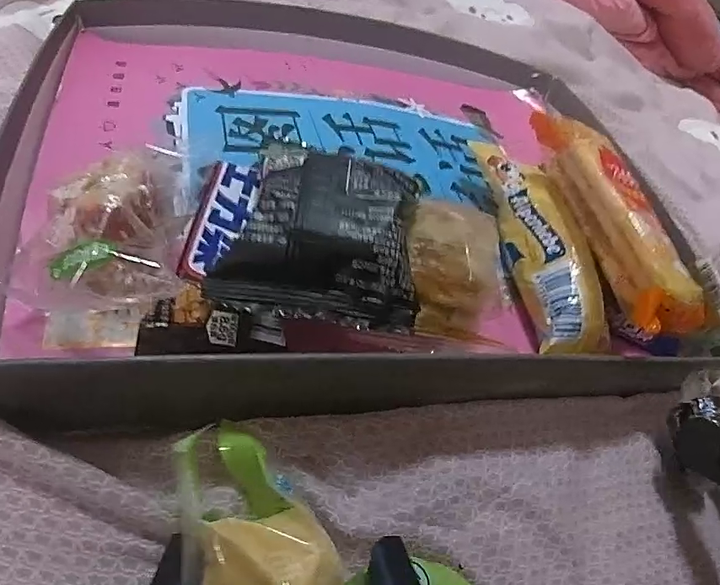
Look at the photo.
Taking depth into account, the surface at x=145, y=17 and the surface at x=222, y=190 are 6.2 inches apart.
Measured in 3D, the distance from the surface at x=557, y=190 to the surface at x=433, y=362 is 4.5 inches.
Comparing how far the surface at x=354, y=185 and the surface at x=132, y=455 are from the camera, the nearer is the surface at x=132, y=455.
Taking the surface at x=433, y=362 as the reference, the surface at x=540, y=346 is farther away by 2.1 inches.
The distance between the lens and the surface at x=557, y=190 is 7.9 inches.
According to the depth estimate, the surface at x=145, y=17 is 9.3 inches from the camera.
